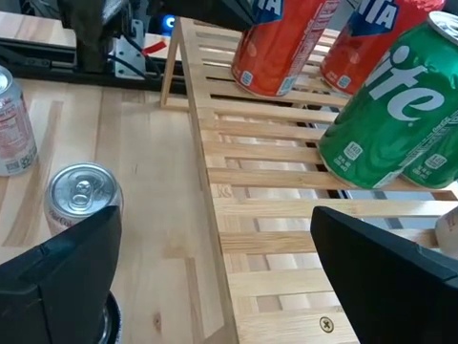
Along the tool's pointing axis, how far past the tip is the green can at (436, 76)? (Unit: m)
About 0.088m
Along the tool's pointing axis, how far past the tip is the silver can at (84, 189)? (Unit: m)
About 0.135m
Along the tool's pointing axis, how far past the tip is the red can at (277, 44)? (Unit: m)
About 0.169m
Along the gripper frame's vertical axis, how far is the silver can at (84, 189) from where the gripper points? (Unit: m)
Down: 0.049m
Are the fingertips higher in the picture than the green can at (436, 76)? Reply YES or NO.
NO
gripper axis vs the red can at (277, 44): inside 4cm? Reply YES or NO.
NO
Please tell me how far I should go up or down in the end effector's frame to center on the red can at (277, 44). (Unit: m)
Up: 0.062m
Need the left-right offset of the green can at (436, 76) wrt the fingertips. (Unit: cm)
Right: 12.8cm
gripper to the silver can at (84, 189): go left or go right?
Left
